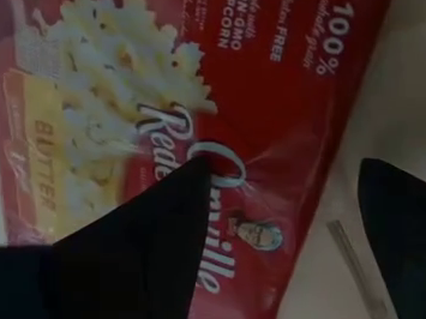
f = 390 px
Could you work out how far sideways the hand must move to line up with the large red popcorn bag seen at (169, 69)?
Left: 3.1 cm.
